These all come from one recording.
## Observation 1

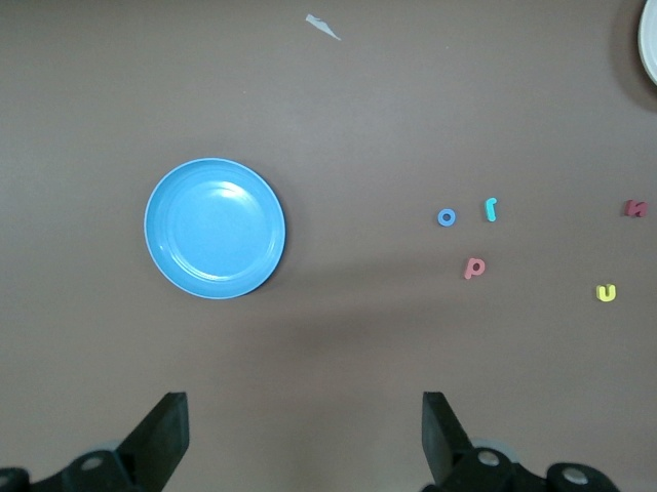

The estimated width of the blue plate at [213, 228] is 199 millimeters.
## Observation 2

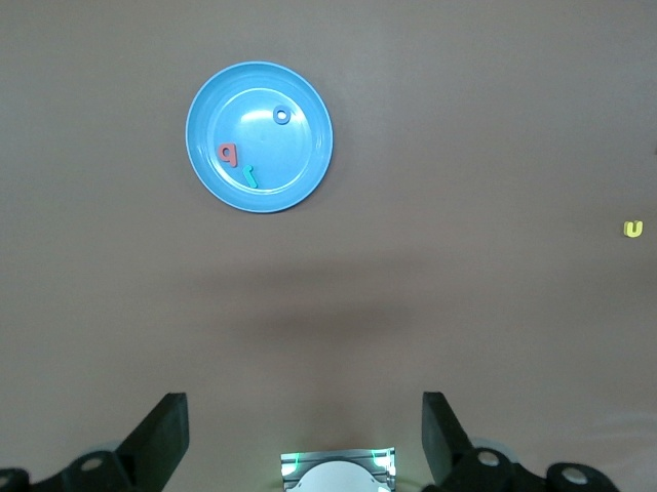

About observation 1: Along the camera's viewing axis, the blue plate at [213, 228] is 570 millimeters out.
